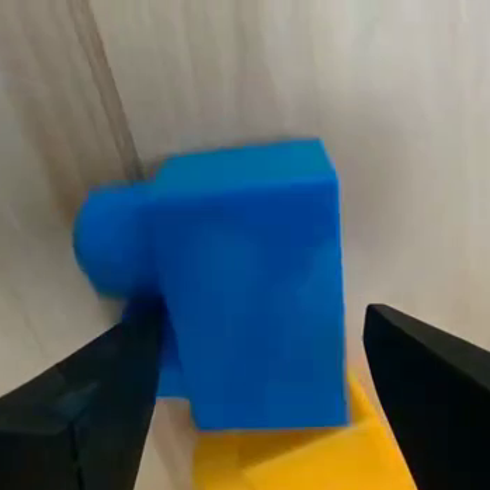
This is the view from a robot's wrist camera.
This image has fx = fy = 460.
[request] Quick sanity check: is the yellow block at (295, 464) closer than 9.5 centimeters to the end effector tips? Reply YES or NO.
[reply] YES
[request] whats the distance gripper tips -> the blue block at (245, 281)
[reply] Around 0.9 inches, I'd say.
